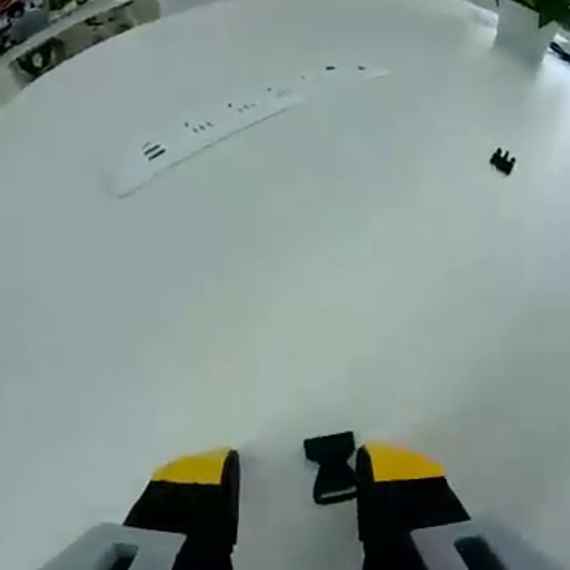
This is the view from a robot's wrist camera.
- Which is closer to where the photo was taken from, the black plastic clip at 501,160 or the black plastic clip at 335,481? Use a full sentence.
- Comparing the black plastic clip at 501,160 and the black plastic clip at 335,481, the smaller distance from the camera belongs to the black plastic clip at 335,481.
